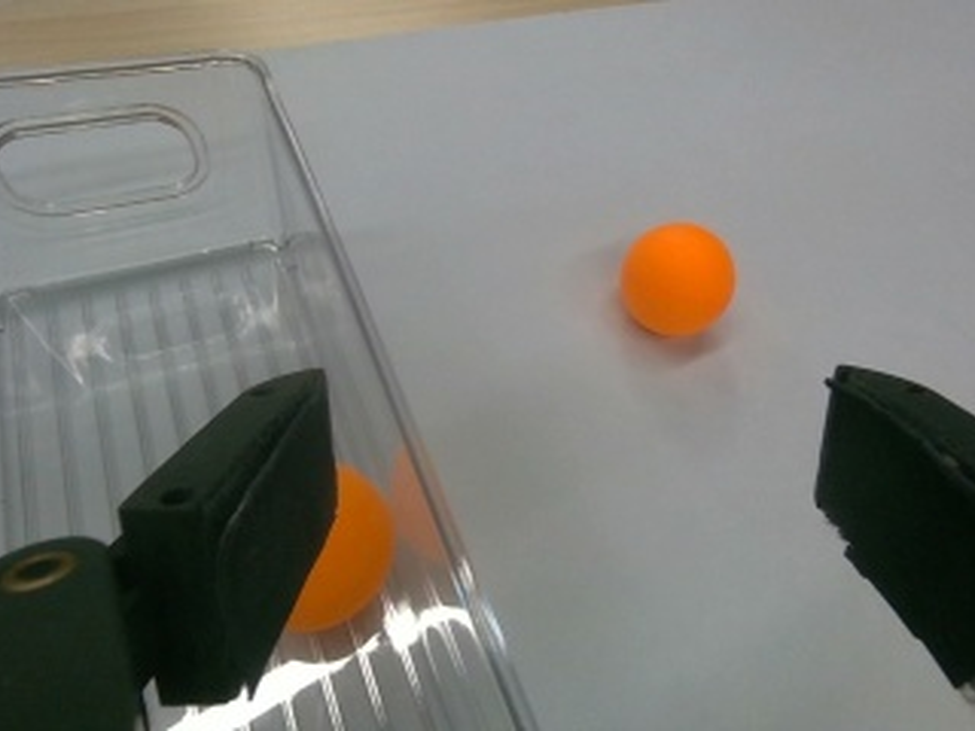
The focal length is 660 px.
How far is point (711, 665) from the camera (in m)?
0.183
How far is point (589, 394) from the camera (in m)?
0.227
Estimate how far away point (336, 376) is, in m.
0.217
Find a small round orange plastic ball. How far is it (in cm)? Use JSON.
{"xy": [680, 266], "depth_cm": 22.0}
